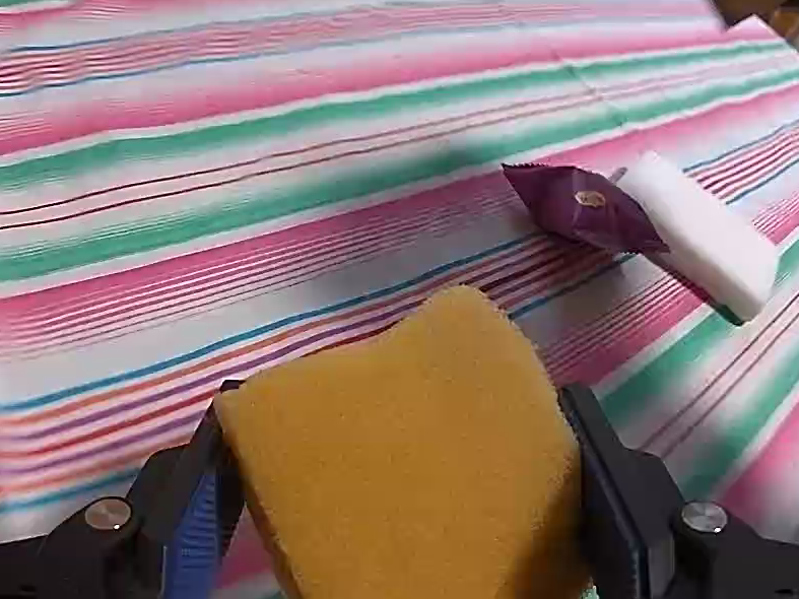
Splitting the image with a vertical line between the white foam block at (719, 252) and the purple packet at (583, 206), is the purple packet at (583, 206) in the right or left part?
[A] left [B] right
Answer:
A
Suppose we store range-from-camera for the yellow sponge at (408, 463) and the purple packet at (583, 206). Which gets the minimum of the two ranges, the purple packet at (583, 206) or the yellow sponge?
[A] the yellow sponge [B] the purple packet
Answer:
A
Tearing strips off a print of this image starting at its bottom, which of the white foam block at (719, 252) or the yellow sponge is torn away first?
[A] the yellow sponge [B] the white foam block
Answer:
A
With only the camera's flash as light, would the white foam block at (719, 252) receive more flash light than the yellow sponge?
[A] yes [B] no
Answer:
B
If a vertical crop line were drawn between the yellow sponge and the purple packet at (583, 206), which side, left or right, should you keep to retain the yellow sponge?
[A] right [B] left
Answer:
B
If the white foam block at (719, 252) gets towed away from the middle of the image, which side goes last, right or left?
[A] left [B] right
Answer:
A
